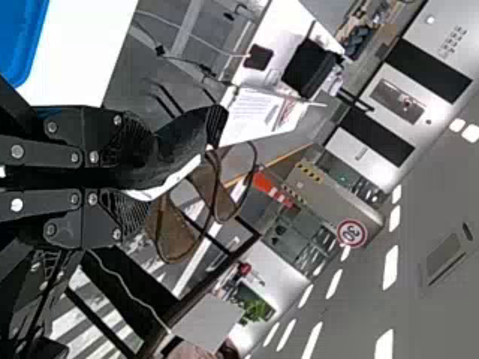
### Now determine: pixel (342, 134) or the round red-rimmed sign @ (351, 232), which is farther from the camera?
pixel (342, 134)

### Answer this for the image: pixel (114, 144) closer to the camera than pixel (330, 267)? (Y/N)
Y

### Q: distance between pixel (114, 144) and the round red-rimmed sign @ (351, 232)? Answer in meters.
about 5.32m

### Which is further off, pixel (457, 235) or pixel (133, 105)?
pixel (457, 235)

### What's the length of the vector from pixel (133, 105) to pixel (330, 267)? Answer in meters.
about 8.70m

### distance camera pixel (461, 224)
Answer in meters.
about 3.99m

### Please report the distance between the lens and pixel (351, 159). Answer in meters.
about 8.66m

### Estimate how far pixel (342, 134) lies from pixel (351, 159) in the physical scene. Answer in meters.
about 0.74m

